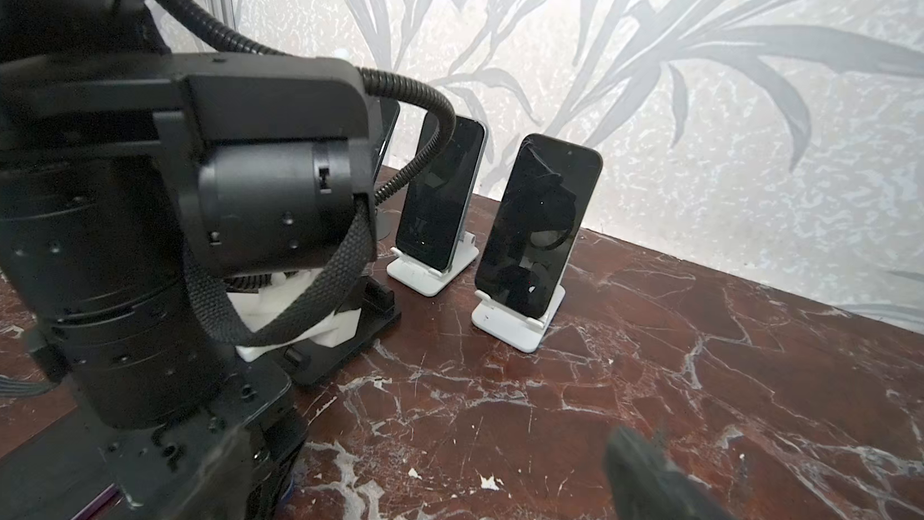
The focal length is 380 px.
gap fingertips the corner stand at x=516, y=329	27.6 cm
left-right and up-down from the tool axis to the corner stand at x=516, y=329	right by 8.4 cm and down by 15.0 cm
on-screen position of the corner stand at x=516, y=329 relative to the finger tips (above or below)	above
